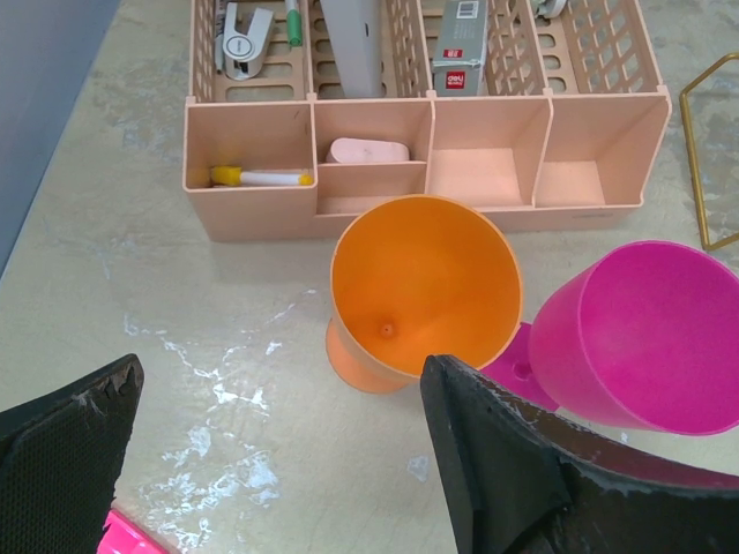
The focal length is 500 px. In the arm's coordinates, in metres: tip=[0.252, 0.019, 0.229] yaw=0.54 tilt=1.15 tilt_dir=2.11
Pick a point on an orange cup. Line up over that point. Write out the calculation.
Orange cup: at (424, 266)
Going straight down, the gripper lands at: (303, 414)
Error right in the picture ≈ 0.068 m
Error up in the picture ≈ 0.072 m
Picture right, in the arm's axes = (cos(yaw), sin(yaw)) = (cos(0.54), sin(0.54)) = (0.858, 0.514)
Picture up, in the arm's axes = (-sin(yaw), cos(yaw)) = (-0.514, 0.858)
Move = error right × picture right + error up × picture up = 0.068 × (0.858, 0.514) + 0.072 × (-0.514, 0.858) = (0.021, 0.097) m
Goal = tip + move = (0.252, 0.019) + (0.021, 0.097) = (0.273, 0.116) m
Length of the move = √(0.021² + 0.097²) = 0.099 m
Lined up before the move (within 0.02 m)? 0.099 ≥ 0.02, so no
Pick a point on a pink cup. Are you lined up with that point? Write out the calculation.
Pink cup: at (651, 343)
Going straight down, the gripper lands at: (303, 414)
Error right in the picture ≈ 0.185 m
Error up in the picture ≈ 0.028 m
Picture right, in the arm's axes = (cos(yaw), sin(yaw)) = (cos(0.54), sin(0.54)) = (0.858, 0.514)
Picture up, in the arm's axes = (-sin(yaw), cos(yaw)) = (-0.514, 0.858)
Move = error right × picture right + error up × picture up = 0.185 × (0.858, 0.514) + 0.028 × (-0.514, 0.858) = (0.144, 0.119) m
Goal = tip + move = (0.252, 0.019) + (0.144, 0.119) = (0.396, 0.138) m
Length of the move = √(0.144² + 0.119²) = 0.187 m
Lined up (within 0.02 m)? 0.187 ≥ 0.02, so no
